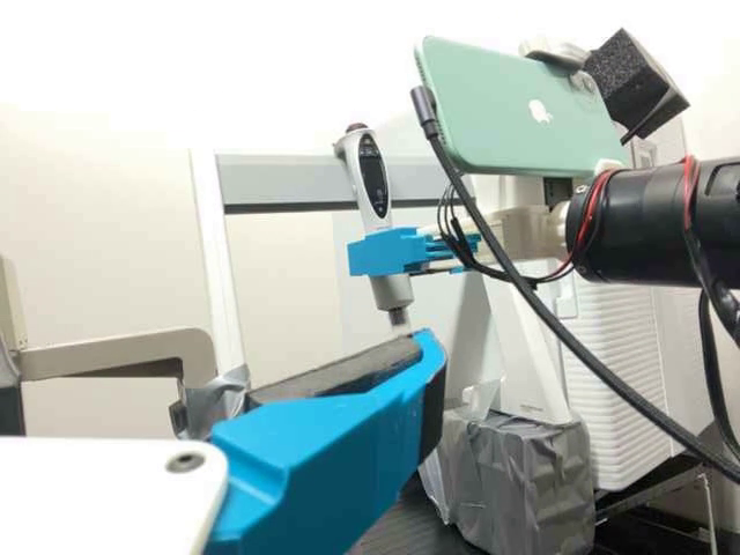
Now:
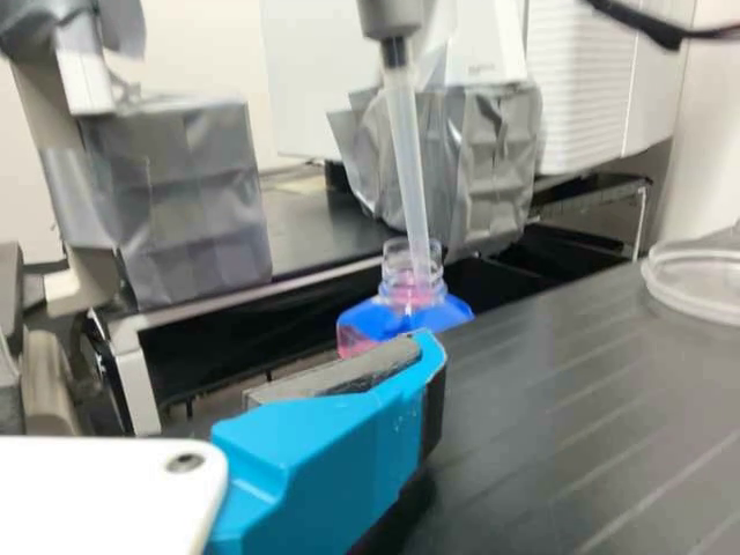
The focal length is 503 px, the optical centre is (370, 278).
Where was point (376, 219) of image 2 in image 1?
[450, 524]
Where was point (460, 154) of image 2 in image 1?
[525, 489]
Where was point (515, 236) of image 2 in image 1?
[585, 550]
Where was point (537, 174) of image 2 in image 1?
[595, 488]
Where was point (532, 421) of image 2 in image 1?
out of view
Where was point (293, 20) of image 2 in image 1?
[369, 334]
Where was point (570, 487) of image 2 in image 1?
out of view
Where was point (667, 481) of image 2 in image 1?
out of view
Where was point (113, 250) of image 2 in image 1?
out of view
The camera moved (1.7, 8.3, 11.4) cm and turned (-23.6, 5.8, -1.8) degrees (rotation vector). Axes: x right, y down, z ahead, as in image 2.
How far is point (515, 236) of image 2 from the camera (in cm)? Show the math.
Match in image 1: (585, 550)
Lens distortion: small
Corrected for the turn = (585, 550) rotated by (23.6, -5.8, 1.8) degrees = (501, 320)
Shift in y = 320 - 236 = 84 px
Pixels from centre = 320 - 278 = 42 px
Depth = (focal length · move down - pixels from centre · move ahead) / shift = (503 · 8.3 - 42 · 11.4) / 84 = (4174.9 - 478.8) / 84 = 3696.1 / 84 = 44.0 cm
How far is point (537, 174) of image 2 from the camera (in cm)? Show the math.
Match in image 1: (595, 488)
Lens distortion: small
Corrected for the turn = (595, 488) rotated by (23.6, -5.8, 1.8) degrees = (518, 272)
Shift in y = 272 - 174 = 98 px
Pixels from centre = 272 - 278 = -6 px
Depth = (focal length · move down - pixels from centre · move ahead) / shift = (503 · 8.3 - (-6) · 11.4) / 98 = (4174.9 - (-68.4)) / 98 = 4243.3 / 98 = 43.3 cm
